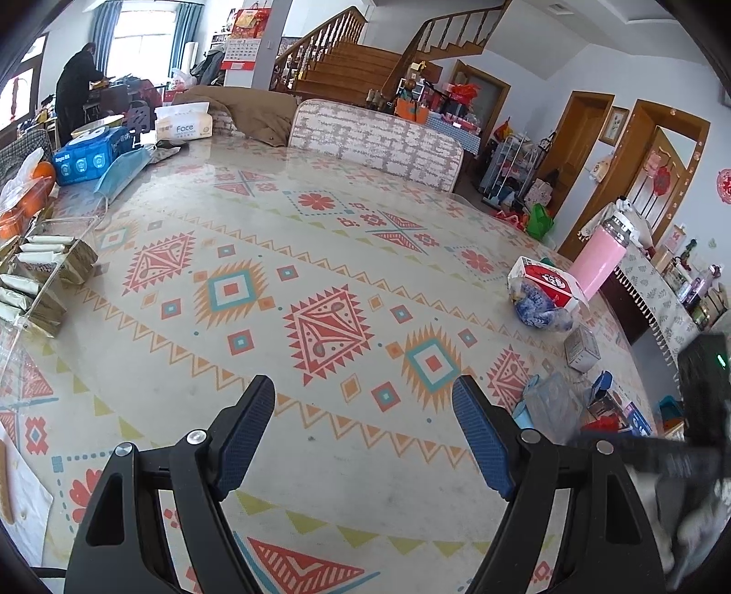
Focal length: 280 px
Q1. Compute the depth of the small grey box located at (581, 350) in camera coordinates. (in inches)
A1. 10.4

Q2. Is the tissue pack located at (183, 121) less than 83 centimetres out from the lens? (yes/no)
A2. yes

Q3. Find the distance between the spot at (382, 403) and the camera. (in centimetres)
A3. 19.3

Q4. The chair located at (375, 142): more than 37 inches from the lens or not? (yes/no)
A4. no

